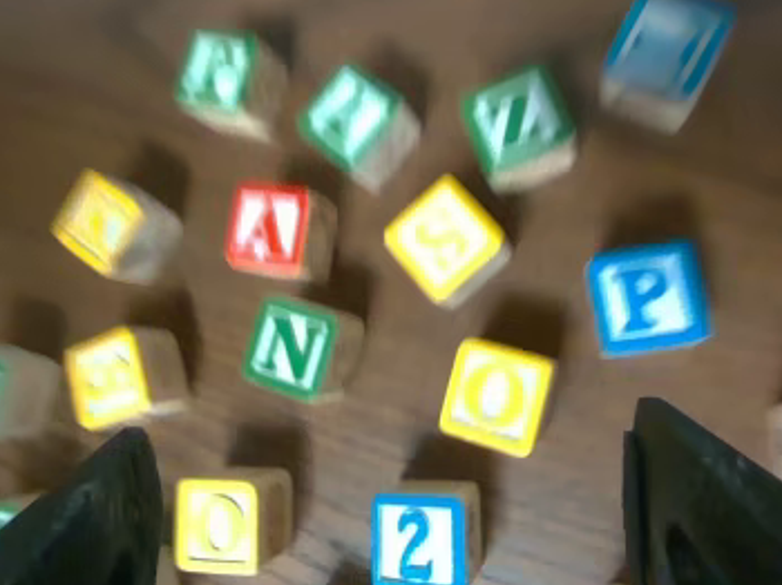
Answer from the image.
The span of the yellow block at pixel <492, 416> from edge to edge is 1 inch.
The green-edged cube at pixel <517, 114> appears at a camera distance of 10 inches.
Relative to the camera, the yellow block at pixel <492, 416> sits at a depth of 9 inches.
